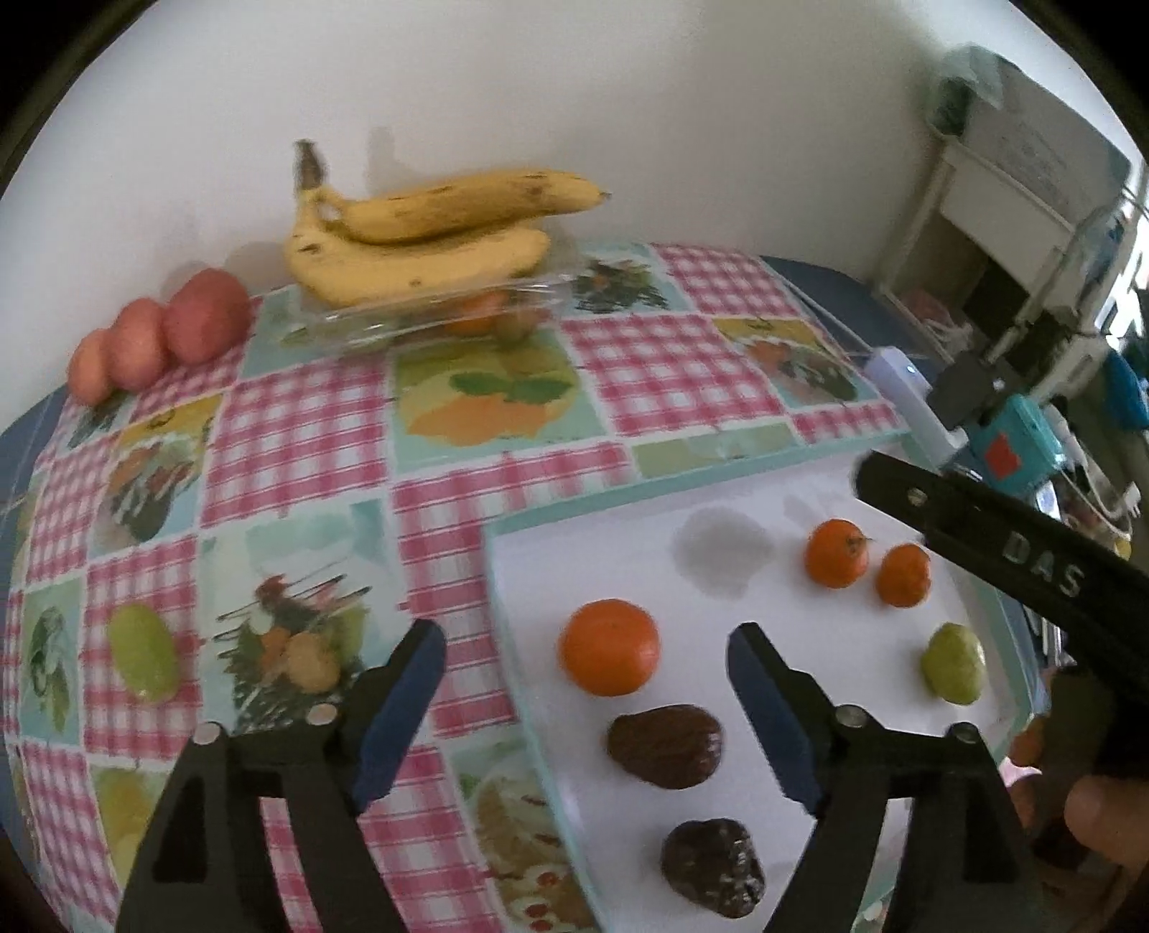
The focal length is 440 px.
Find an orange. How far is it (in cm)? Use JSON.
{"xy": [608, 646], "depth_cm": 15.4}
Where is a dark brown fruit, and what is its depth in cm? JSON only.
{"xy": [672, 746], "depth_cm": 14.0}
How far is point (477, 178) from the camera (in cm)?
22.0
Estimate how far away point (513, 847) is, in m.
0.136
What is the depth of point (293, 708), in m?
0.149
